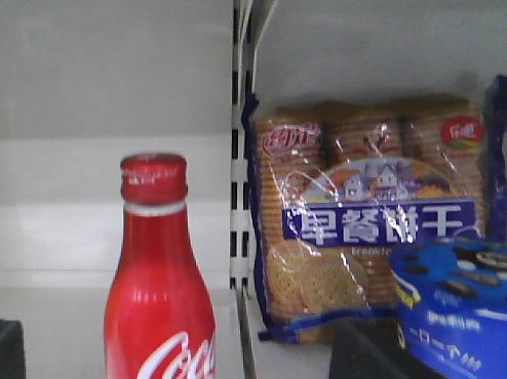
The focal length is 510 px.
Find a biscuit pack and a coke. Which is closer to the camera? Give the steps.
Biscuit pack: at (354, 181), depth ≈ 37.5 cm
Coke: at (157, 312), depth ≈ 20.9 cm
Comparison: 20.9 < 37.5
Closer to the camera: coke
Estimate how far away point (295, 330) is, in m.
0.394
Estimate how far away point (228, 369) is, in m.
0.376
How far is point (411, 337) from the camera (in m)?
0.279
